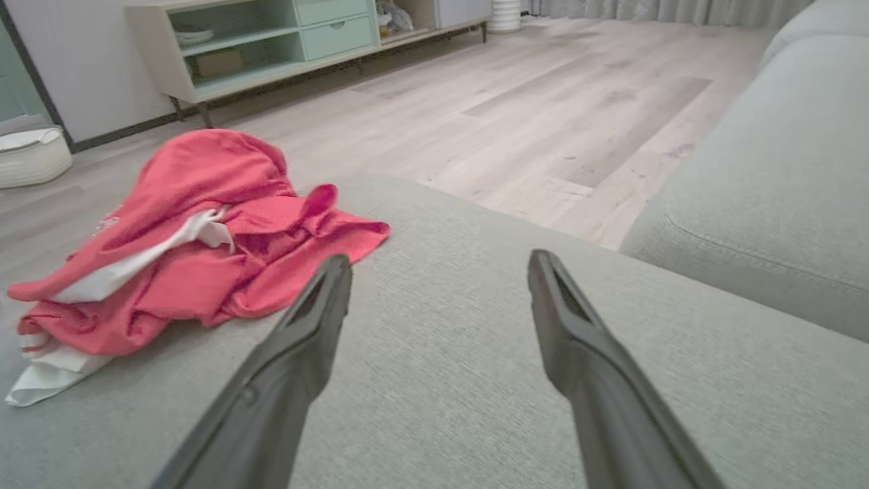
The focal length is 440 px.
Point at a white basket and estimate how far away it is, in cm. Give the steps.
Pixel: (20, 155)
Edges: (14, 132), (22, 186)
Apparent size = sqrt((22 - 14)^2 + (186 - 132)^2) = 55 px
Physical size: about 20.4 cm
Depth = focal length * physical size / apparent size = 440 * 20.4 / 55 = 163.2 cm
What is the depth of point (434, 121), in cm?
177.8
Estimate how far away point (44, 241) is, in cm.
125.1
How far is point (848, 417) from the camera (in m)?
0.228
